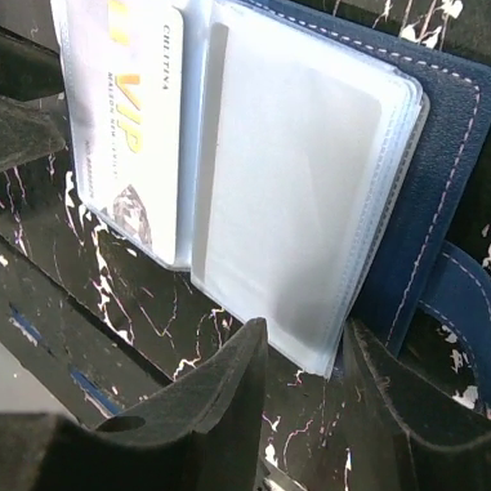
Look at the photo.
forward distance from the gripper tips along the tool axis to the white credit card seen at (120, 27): 64 mm
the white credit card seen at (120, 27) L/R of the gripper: Left
